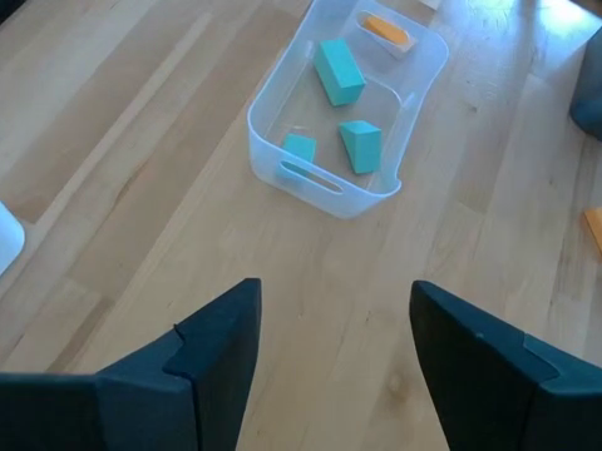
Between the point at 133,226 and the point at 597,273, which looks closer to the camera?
the point at 133,226

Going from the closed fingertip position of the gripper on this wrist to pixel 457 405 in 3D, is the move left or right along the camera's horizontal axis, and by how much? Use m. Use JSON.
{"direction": "right", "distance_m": 0.021}

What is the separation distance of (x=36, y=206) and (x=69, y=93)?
117 millimetres

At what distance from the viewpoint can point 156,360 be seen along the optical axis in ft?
0.209

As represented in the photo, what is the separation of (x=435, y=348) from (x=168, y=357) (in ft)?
0.186

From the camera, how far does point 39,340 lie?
31.1 centimetres

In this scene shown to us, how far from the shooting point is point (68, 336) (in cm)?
31.6

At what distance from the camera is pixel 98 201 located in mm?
357

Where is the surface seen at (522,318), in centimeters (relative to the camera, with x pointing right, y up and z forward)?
(22.4, -9.5, 40.7)

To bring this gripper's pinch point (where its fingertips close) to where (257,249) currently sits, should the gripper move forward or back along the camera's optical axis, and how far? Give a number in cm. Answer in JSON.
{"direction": "forward", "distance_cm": 26.4}

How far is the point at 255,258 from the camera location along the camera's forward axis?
1.213 feet

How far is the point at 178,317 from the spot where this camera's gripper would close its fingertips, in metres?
0.262

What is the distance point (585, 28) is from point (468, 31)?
0.203 m

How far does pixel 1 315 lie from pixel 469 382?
356 mm

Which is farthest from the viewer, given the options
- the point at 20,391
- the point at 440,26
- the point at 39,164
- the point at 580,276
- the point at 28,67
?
the point at 440,26

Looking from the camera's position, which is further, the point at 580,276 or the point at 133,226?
the point at 580,276

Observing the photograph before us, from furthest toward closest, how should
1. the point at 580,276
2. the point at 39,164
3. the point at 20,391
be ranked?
the point at 580,276
the point at 39,164
the point at 20,391

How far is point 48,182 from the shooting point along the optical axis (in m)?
0.352

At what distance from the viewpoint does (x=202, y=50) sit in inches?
17.09

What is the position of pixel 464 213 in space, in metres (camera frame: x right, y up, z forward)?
(0.175, 0.013, 0.435)

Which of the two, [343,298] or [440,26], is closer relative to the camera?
[343,298]

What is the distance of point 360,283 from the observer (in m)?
0.383

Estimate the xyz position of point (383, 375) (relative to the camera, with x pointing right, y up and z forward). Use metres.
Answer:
(0.073, -0.133, 0.359)

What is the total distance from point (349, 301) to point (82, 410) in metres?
0.350

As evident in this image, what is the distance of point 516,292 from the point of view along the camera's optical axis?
1.365 ft

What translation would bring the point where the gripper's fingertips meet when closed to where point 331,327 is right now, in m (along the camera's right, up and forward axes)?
(0.018, -0.071, 0.254)

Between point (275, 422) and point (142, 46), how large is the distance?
38.6 cm
